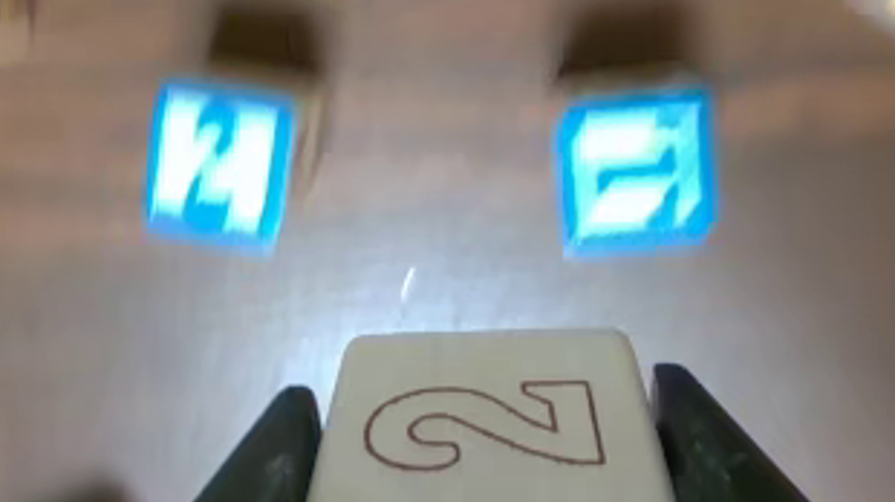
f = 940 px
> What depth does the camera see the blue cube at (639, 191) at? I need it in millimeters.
194 millimeters, roughly.
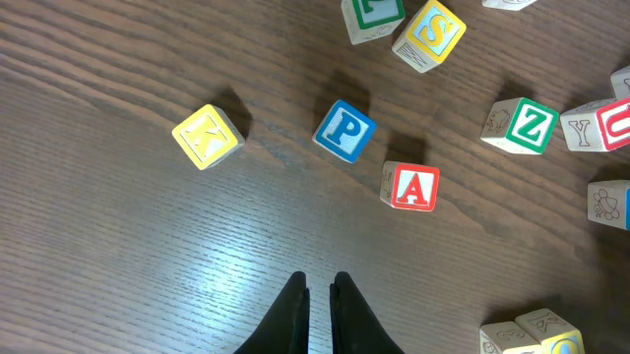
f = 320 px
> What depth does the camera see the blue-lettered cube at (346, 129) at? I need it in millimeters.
201 millimeters, roughly.
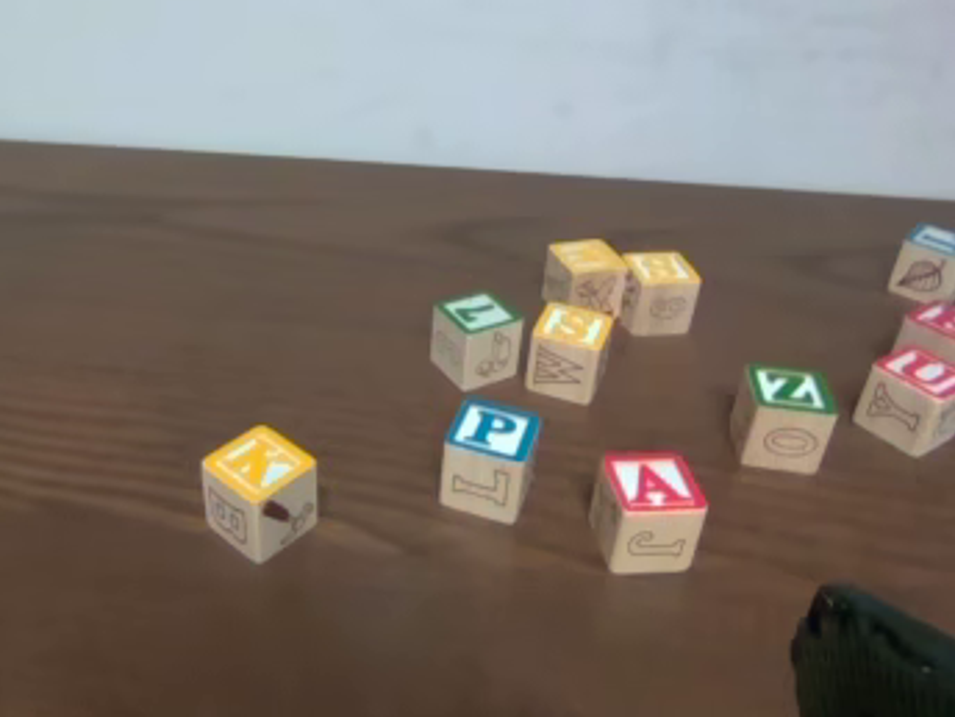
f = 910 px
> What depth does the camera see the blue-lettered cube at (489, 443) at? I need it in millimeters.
326 millimeters, roughly.
